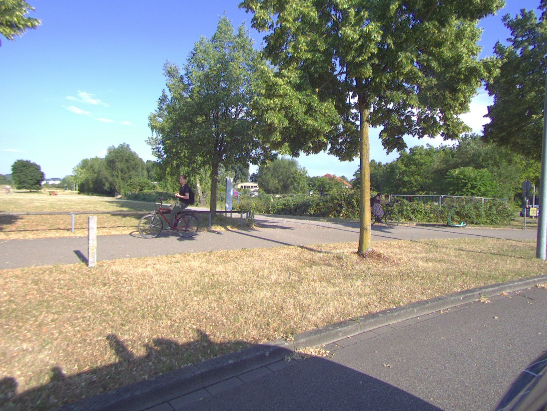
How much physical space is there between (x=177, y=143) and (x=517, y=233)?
15.8 m

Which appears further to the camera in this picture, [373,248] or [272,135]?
[373,248]

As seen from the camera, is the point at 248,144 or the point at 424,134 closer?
the point at 424,134

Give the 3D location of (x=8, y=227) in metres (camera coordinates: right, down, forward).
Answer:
(-8.32, 0.65, 10.34)

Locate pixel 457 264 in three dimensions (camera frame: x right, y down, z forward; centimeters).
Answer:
(418, 128, 789)

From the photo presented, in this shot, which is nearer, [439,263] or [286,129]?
[286,129]

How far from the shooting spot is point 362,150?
309 inches

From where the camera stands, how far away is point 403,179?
60.5m

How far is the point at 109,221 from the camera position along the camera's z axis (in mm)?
12664

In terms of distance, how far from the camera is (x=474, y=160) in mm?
32841

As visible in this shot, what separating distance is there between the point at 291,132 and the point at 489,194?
26850mm

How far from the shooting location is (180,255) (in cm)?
761

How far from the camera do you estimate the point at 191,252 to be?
7.97 metres

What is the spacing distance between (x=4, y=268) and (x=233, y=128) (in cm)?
848

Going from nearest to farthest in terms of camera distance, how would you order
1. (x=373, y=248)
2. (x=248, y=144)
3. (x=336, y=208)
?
(x=373, y=248) < (x=248, y=144) < (x=336, y=208)

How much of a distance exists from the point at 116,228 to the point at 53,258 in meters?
4.61

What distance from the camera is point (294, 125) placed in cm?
664

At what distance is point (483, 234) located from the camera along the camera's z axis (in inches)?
580

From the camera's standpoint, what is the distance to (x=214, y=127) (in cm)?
1265

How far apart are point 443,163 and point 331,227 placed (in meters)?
28.0

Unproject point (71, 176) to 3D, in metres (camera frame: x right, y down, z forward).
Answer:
(-40.14, -5.58, 65.95)

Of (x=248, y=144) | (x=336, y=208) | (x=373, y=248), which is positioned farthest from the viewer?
(x=336, y=208)

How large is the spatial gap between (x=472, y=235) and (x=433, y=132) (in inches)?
288
